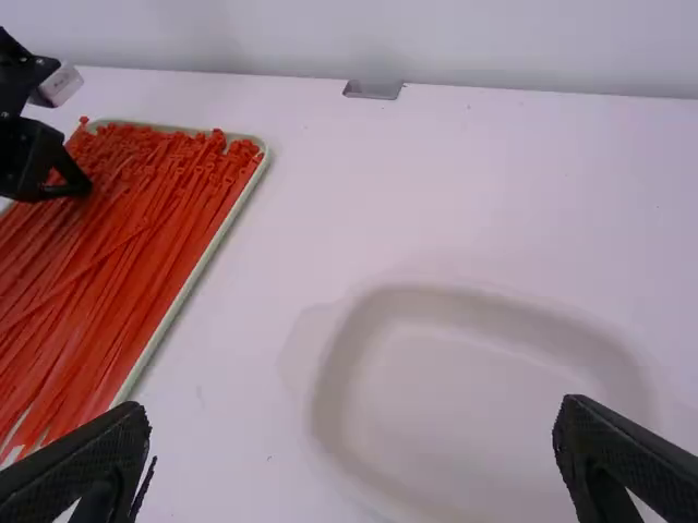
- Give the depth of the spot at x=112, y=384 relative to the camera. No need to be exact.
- 0.32 meters.
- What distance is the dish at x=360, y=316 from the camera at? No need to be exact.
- 0.29 meters.
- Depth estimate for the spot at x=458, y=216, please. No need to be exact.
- 0.36 meters.
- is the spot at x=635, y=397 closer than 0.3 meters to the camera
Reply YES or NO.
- YES.
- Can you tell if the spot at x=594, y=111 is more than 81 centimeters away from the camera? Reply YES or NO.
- NO.
